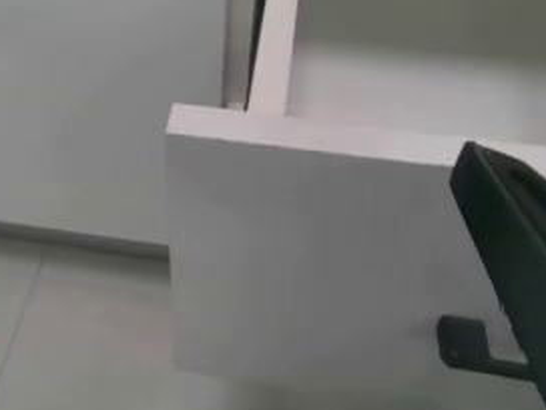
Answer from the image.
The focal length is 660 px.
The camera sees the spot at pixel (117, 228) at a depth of 0.710 meters.
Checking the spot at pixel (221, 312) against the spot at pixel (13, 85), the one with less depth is the spot at pixel (221, 312).
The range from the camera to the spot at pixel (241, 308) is 0.343 meters.
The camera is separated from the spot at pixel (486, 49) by 0.577 meters.
